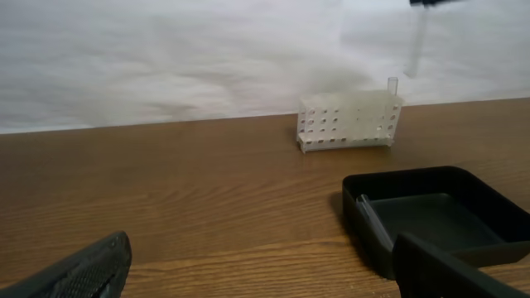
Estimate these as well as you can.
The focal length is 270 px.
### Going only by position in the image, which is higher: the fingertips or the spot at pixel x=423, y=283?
The fingertips

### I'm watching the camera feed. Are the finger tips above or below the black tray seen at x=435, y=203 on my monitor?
Below

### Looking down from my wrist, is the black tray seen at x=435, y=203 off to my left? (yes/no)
No

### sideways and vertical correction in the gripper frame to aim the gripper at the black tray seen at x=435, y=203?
Right by 24 cm, down by 16 cm

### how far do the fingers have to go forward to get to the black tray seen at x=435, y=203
23 cm

